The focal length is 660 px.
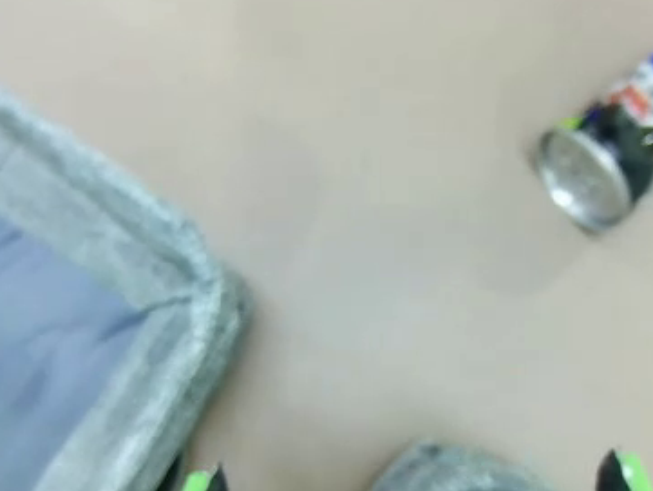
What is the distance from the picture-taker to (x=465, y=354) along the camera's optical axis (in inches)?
10.85

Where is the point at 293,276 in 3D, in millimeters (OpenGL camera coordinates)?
(-14, -13, -280)

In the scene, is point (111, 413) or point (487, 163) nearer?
point (111, 413)

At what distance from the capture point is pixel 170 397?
0.189m

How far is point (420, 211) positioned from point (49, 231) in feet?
0.533

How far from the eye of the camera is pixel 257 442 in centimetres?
26.4

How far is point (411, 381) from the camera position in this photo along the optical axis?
272mm

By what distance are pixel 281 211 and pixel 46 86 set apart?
0.435 ft

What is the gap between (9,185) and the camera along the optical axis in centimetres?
27.3

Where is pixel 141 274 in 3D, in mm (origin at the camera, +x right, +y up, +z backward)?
(-76, -11, -264)

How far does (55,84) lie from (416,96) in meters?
0.172

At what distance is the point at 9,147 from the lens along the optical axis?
0.890 ft

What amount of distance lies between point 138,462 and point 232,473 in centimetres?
8.2

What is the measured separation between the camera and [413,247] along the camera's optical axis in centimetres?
28.5

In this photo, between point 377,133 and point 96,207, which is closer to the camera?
point 96,207

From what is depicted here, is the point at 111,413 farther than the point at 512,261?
No

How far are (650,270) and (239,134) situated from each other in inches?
7.90

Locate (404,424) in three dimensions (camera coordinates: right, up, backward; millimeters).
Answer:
(32, -75, -268)

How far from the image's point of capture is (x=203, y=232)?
0.283 m

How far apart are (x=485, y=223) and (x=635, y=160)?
0.238 feet

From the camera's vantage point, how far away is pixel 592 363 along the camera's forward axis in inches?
10.89
